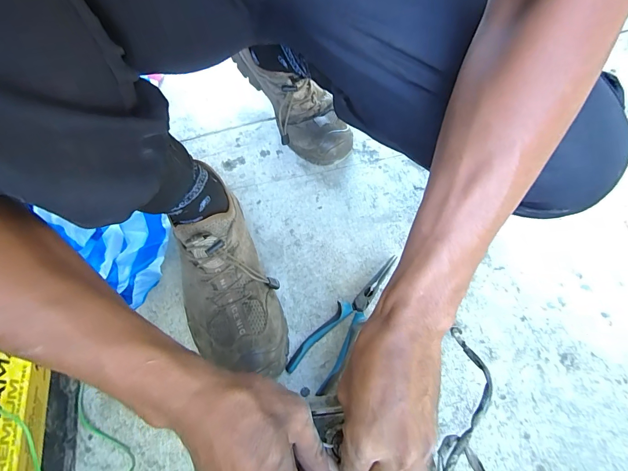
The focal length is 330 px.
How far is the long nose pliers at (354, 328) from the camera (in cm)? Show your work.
Edges: (396, 256), (315, 395)
True span across the line of sight ≈ 19.7 cm
Span in the image = √((396 - 315)² + (395 - 256)²) = 161 px
Depth = focal length × true span / span in the image = 330 × 19.7 / 161 = 40.4 cm
